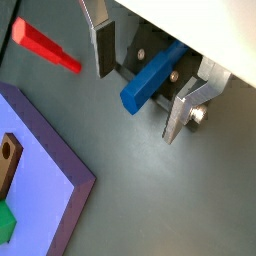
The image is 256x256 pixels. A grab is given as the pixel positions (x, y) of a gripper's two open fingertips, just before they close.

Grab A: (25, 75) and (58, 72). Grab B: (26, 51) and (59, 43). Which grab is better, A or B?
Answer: B

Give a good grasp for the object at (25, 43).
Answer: [[36, 66], [48, 24]]

